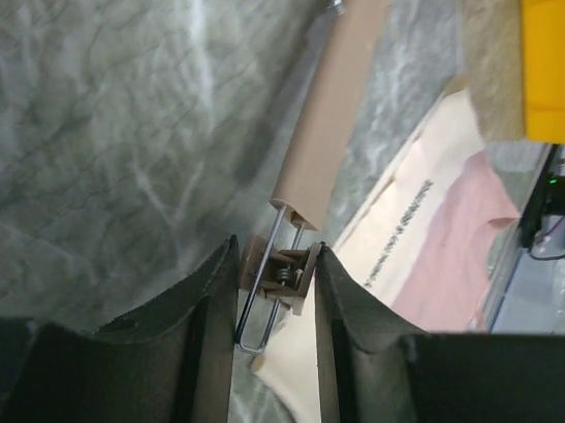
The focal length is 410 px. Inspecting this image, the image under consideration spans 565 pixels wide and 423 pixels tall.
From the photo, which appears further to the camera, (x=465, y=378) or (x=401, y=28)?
(x=401, y=28)

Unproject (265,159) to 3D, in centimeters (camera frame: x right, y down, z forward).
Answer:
(-0.8, -2.5, 19.4)

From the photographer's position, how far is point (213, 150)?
0.171 m

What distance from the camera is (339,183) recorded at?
238 millimetres

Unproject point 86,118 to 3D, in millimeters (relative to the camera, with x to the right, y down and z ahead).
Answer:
(-64, -31, 134)

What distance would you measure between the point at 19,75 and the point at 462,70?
1.094ft

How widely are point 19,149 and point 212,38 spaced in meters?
0.083

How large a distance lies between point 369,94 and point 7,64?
189 millimetres

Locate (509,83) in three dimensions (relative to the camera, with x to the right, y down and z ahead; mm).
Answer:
(255, -144, 438)

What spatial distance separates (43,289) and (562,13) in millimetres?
509

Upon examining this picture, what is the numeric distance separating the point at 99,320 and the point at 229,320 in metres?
0.055

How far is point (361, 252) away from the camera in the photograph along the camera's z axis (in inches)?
10.33

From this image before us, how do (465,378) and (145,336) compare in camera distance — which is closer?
(465,378)

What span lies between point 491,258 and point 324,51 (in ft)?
1.341

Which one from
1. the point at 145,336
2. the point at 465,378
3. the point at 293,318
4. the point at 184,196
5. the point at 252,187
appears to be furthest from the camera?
the point at 293,318

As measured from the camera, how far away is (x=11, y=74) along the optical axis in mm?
118

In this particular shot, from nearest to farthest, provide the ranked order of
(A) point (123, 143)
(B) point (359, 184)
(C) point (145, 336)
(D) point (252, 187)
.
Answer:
(C) point (145, 336)
(A) point (123, 143)
(D) point (252, 187)
(B) point (359, 184)

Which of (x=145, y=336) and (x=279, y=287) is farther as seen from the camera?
(x=279, y=287)

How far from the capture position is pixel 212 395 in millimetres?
102

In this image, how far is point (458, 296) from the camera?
1.330ft

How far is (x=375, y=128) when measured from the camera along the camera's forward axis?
25.8 cm

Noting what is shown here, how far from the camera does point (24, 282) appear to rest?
0.128 m

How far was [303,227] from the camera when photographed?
0.536 ft
